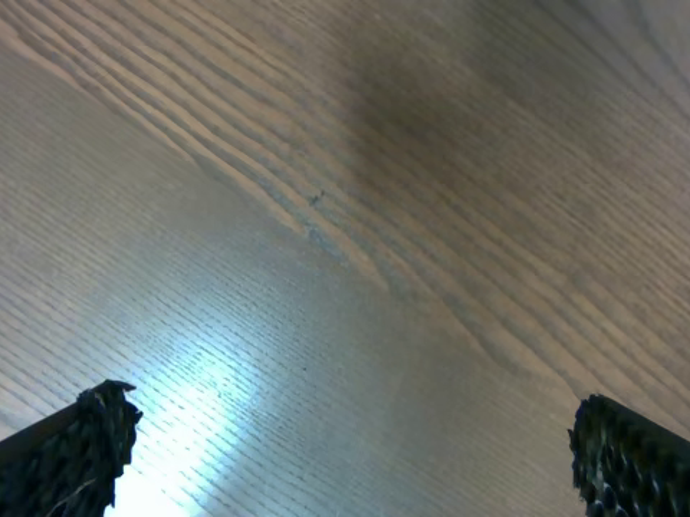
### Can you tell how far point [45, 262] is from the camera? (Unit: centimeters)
Roughly 28.0 cm.

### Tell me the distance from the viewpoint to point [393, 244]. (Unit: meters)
The depth is 0.286 m.

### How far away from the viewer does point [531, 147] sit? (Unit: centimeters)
Point [531, 147] sits about 28.7 cm away.

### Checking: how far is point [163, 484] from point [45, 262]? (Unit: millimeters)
Just about 153 mm.

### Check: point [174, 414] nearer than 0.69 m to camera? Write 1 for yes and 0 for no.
1

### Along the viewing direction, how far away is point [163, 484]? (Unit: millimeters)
I'd estimate 287 mm.

